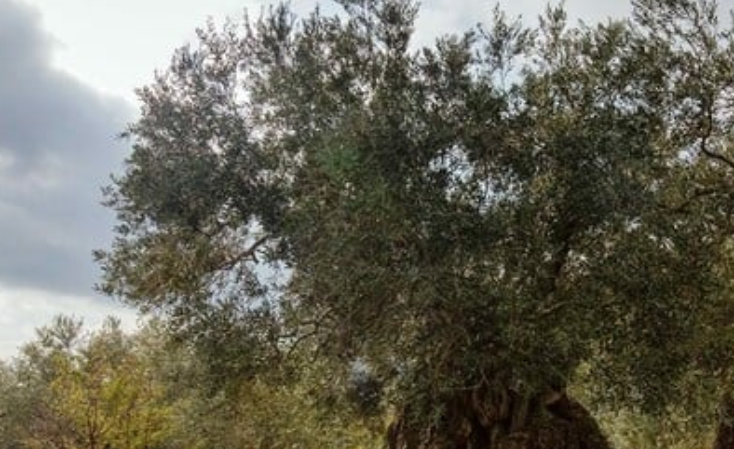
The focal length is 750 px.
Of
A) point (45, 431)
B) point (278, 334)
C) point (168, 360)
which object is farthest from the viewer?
point (45, 431)

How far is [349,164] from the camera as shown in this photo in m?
12.1

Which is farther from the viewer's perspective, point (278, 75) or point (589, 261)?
point (278, 75)

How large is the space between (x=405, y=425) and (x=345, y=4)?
29.8 feet

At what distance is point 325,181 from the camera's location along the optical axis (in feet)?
45.2

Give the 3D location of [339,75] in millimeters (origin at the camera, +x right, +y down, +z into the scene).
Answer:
(-496, -2807, 14250)

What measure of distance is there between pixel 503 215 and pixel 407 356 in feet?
9.61

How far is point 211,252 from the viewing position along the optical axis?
49.8 feet

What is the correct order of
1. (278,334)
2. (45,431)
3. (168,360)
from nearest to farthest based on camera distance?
(278,334)
(168,360)
(45,431)

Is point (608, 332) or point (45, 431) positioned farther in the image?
point (45, 431)

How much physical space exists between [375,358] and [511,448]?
420 centimetres

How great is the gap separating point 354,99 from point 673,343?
6.99 m

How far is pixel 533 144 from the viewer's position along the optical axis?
42.0ft

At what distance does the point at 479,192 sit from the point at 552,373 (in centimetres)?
330

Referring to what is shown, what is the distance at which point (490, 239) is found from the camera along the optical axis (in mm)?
11959

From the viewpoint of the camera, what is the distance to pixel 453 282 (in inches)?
452

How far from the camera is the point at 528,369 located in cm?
1224

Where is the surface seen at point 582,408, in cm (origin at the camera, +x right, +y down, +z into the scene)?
(504, 432, 1733)

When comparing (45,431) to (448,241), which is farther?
(45,431)

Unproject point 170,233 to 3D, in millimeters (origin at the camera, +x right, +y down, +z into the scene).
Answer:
(-3895, 182, 15392)

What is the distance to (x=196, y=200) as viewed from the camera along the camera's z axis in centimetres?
1513

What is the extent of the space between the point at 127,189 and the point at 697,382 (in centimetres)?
1156

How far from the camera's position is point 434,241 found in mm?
11859
